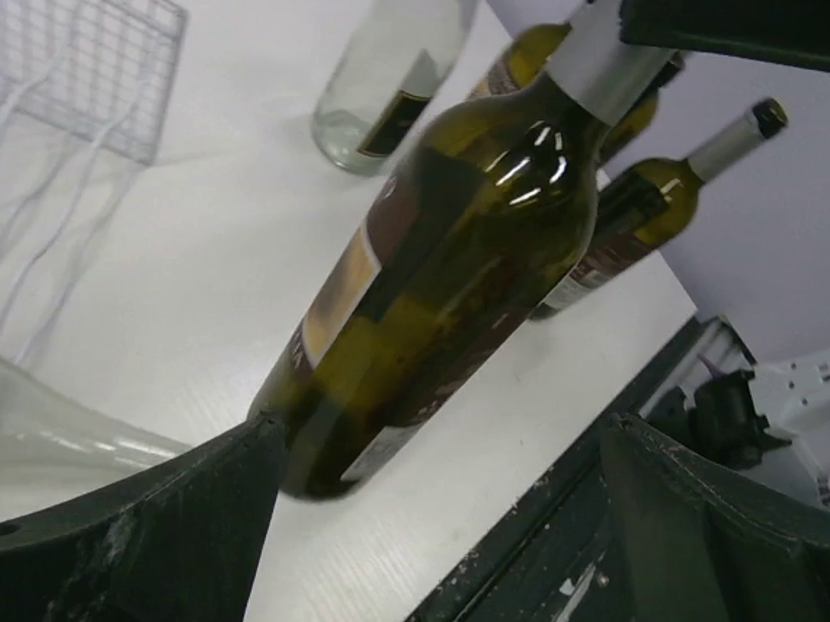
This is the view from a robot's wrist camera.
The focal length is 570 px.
From the camera's view, to reach the wine bottle seen at column 531, row 50, which way must the label travel horizontally? Answer: right
For the labelled bottle seen at column 401, row 54, the stationary target, which direction must the wine bottle seen at column 531, row 50 be moved horizontally in the image? Answer: left
Toward the label: does the labelled bottle seen at column 401, row 54 go closer to the camera or farther from the camera? Answer: closer
